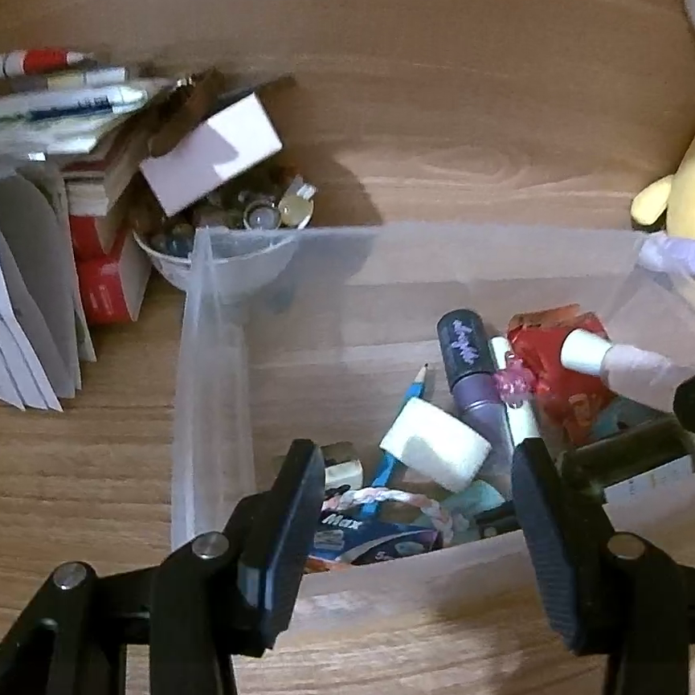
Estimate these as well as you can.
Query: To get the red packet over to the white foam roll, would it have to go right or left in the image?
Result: Left
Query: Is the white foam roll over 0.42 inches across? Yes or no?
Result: Yes
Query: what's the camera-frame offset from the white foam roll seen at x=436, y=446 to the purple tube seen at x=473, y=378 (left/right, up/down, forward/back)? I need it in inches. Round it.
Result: Right: 1 inch, then up: 1 inch, then forward: 2 inches
